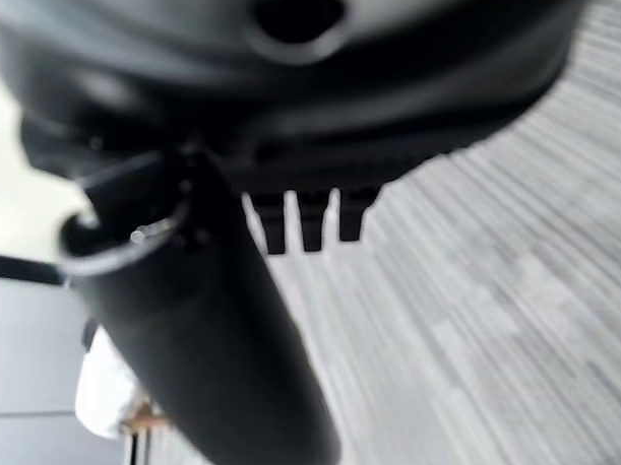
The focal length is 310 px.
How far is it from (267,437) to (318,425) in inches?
0.87

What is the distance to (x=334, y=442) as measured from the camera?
4.54 inches

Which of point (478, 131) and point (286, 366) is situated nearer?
point (478, 131)

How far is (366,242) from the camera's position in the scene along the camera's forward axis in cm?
87.3

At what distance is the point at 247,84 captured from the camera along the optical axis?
0.180 ft

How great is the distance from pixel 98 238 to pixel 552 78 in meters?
0.10

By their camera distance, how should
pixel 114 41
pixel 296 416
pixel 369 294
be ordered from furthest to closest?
1. pixel 369 294
2. pixel 296 416
3. pixel 114 41

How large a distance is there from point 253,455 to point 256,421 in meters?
0.01

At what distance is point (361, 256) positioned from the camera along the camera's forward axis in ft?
2.86

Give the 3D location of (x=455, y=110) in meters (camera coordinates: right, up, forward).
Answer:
(0.028, 0.024, 0.060)

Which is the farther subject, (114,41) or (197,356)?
(197,356)

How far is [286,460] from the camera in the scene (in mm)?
97

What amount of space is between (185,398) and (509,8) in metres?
0.11

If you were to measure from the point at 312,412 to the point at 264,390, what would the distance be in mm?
26

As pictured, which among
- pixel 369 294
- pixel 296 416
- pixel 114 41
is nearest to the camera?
pixel 114 41

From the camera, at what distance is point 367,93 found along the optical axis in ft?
0.19

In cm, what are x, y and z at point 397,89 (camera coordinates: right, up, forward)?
(1.6, 2.6, 5.7)

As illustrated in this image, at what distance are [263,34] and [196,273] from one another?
49 millimetres

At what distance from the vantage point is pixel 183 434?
0.290 feet

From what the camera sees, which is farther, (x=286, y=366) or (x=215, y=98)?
(x=286, y=366)

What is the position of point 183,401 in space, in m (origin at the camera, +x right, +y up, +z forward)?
(-0.034, -0.045, 0.080)

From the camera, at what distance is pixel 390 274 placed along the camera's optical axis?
789 millimetres

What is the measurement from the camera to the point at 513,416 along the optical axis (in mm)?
516
